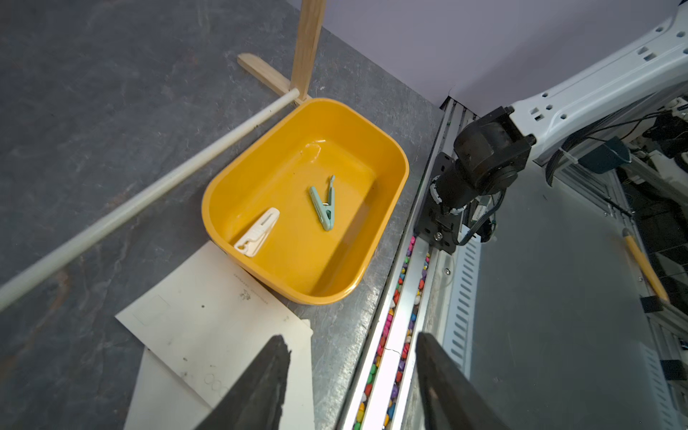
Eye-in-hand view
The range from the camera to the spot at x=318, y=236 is 30.3cm.
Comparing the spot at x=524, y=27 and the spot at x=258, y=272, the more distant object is the spot at x=524, y=27.
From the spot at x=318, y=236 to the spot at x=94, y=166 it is 24.7cm.
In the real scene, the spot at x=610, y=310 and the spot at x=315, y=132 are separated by 59.7cm, point to point.
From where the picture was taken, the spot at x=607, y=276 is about 48.1cm away.
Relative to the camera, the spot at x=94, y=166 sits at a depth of 25.5cm.
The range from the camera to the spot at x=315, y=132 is 36.0cm.
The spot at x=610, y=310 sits 43.7cm from the camera.
